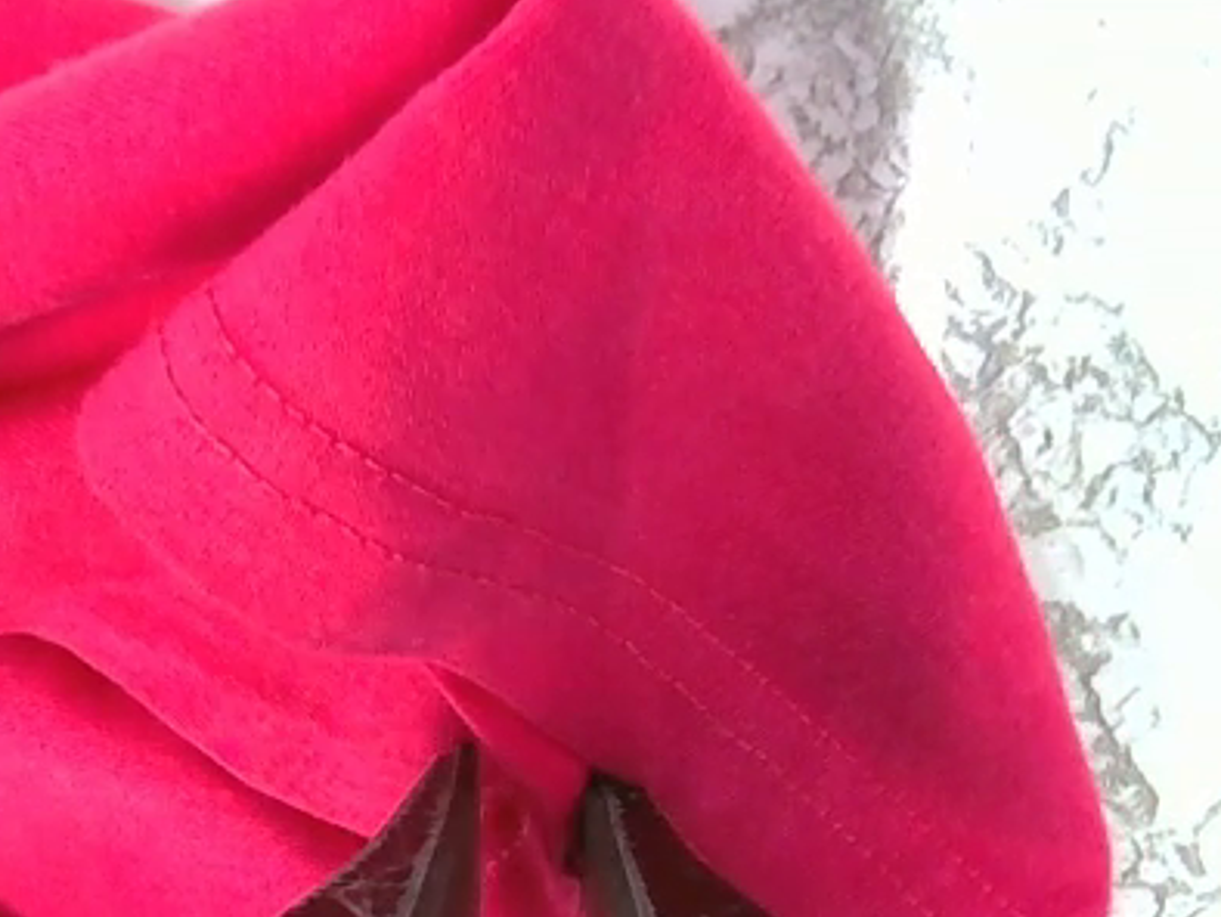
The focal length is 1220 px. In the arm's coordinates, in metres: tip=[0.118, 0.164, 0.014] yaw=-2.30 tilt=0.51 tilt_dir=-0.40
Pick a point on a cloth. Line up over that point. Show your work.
Cloth: at (119, 419)
Where the gripper would land: (527, 784)
Error right in the image ≈ -0.033 m
Error up in the image ≈ 0.049 m
Image right, in the arm's axes = (cos(yaw), sin(yaw)) = (cos(-2.30), sin(-2.30)) = (-0.666, -0.746)
Image up, in the arm's axes = (-sin(yaw), cos(yaw)) = (0.746, -0.666)
Move = error right × image right + error up × image up = -0.033 × (-0.666, -0.746) + 0.049 × (0.746, -0.666) = (0.059, -0.008) m
Target = tip + move = (0.118, 0.164) + (0.059, -0.008) = (0.177, 0.156) m
Length of the move = √(0.059² + (-0.008)²) = 0.060 m
Lined up already (within 0.02 m)? 0.060 ≥ 0.02, so no
